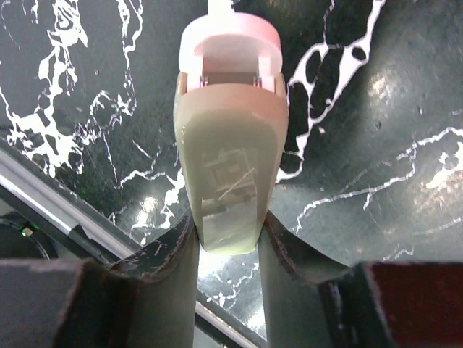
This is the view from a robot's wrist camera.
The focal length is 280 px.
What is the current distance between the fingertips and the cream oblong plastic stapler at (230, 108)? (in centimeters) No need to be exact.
9 cm
